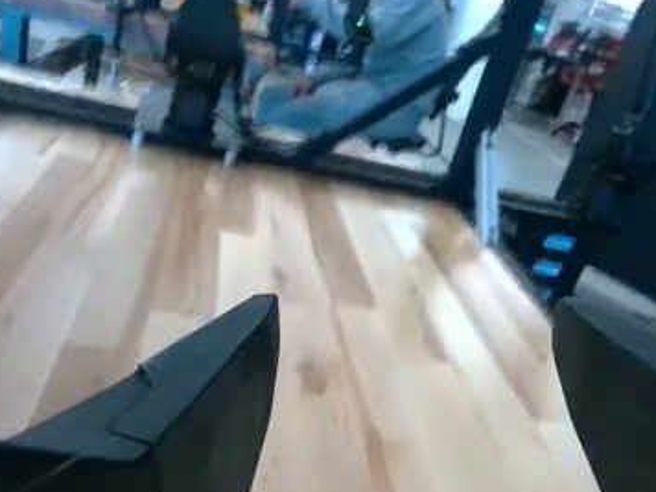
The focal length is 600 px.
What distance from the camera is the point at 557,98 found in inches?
133.39

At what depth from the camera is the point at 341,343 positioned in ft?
1.449

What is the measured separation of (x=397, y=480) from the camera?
0.336 m

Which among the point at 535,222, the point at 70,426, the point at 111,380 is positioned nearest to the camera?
the point at 70,426

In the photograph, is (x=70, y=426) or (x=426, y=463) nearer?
(x=70, y=426)

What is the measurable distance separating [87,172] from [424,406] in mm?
399

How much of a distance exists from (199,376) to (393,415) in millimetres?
330

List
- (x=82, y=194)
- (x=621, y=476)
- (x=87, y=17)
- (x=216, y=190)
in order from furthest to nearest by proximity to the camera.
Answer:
(x=87, y=17) → (x=216, y=190) → (x=82, y=194) → (x=621, y=476)

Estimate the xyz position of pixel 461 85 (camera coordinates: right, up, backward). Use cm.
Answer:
(17.1, 20.5, -74.4)

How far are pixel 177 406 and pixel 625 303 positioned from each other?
3268mm

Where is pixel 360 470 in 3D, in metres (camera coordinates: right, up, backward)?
(0.019, -0.125, -0.337)

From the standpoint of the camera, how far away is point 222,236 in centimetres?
54.7

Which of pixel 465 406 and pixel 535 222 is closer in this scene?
pixel 465 406

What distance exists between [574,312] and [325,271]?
44.3 cm

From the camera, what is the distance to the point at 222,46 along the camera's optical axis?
693 mm

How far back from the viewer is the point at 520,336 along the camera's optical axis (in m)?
0.523

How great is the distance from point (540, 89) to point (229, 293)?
3393 mm

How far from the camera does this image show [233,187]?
26.01 inches

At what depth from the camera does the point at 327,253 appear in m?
0.576

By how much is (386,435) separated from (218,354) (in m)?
0.307

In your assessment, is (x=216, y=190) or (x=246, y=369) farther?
(x=216, y=190)

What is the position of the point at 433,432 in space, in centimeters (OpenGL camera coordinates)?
(6.8, -11.8, -38.0)

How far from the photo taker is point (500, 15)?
717 millimetres
